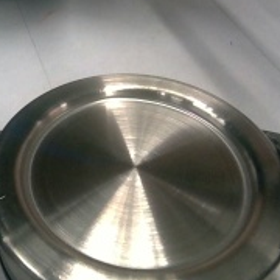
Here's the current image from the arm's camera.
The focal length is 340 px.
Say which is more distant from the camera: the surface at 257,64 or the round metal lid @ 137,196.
surface at 257,64
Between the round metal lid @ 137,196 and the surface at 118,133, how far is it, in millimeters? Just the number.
17
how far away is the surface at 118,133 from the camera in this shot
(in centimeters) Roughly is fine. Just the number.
8
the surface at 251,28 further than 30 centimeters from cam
nope
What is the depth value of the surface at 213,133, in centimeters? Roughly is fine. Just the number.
8
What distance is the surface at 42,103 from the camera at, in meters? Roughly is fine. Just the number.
0.08
